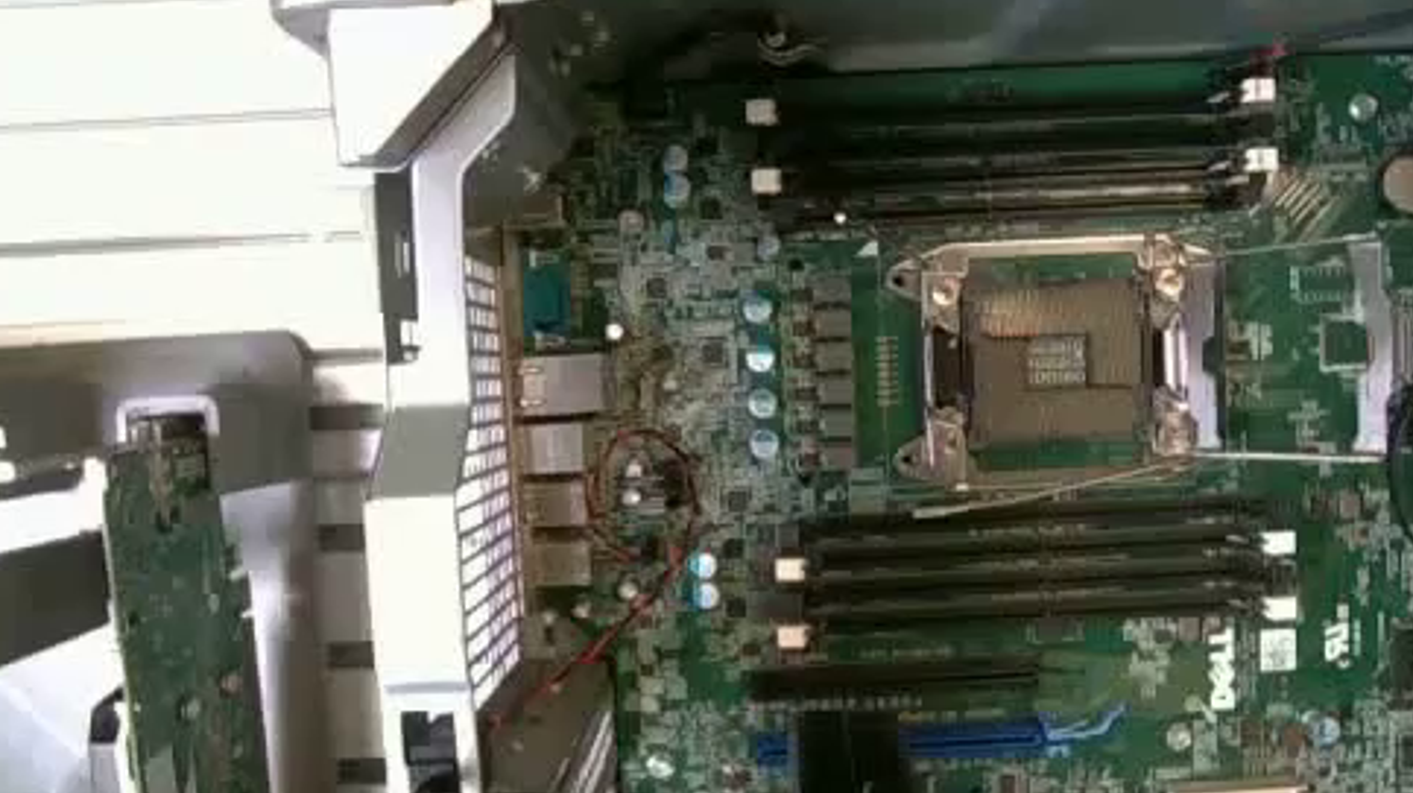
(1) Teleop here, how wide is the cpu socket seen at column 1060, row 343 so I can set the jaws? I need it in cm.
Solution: It measures about 8.5 centimeters.
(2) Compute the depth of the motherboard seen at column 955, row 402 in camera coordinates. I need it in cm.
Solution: Depth: 35.5 centimeters.
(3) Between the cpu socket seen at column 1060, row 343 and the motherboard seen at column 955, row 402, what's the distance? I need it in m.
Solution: Roughly 0.037 meters.
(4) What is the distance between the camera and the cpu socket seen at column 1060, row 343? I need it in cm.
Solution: 35.5 centimeters, roughly.
